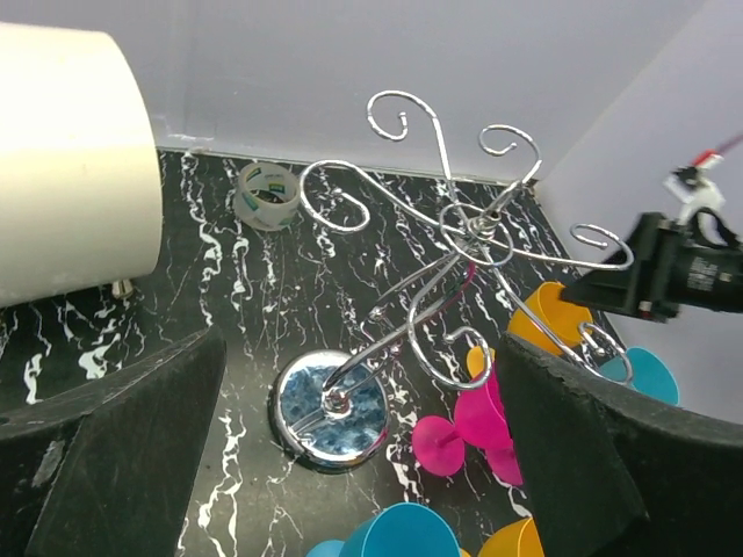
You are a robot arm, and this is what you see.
Input: how far sideways is the white cylinder from the tool tip
Report lengths in millimetres. A rough figure will do. Answer in JSON. Use signs: + is right.
Output: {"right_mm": -222}
Input: How far should I advance the hand so its fingertips are level with the white cylinder? Report lengths in millimetres. A rough figure will do. Answer in JSON.
Output: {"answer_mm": 198}
